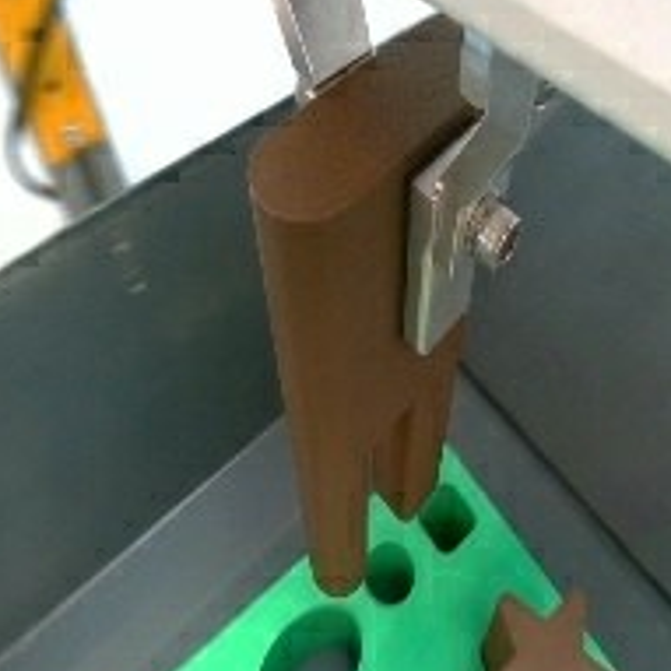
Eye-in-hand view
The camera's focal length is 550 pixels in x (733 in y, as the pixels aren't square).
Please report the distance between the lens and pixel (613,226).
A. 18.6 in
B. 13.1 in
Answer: B
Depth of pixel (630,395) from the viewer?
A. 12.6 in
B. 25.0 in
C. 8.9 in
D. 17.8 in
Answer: A
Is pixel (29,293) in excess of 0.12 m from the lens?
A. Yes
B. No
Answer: A
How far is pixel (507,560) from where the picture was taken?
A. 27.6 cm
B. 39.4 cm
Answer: A
